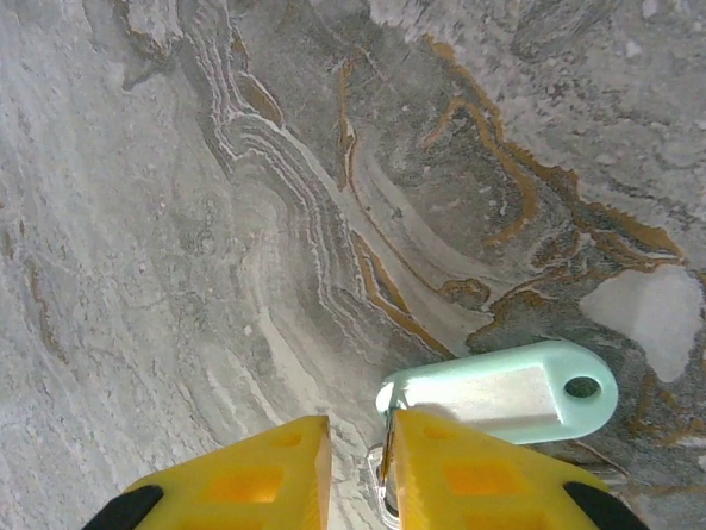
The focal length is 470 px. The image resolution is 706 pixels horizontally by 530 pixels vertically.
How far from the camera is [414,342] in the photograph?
0.103 m

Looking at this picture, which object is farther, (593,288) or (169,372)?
(169,372)

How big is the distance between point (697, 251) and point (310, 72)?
8.4 centimetres

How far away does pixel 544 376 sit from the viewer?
0.295 ft

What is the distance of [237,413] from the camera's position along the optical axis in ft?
0.413

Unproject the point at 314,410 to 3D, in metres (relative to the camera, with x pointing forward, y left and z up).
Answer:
(0.116, 0.009, -0.036)

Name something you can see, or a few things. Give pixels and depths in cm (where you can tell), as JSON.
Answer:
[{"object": "keyring", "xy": [381, 487]}, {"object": "mint-green tag", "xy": [499, 391], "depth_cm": 9.3}]

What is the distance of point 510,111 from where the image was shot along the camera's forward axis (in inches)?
3.50

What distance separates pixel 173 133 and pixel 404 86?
6.2 cm

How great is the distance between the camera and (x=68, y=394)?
0.152 m

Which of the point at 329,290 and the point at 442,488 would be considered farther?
the point at 329,290

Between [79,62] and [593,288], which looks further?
[79,62]

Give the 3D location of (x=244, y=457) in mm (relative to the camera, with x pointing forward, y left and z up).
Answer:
(74, 17, -30)

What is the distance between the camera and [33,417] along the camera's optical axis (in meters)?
0.161

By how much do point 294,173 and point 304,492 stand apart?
69 millimetres

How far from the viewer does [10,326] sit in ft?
0.520

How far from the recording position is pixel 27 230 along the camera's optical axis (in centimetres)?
14.8
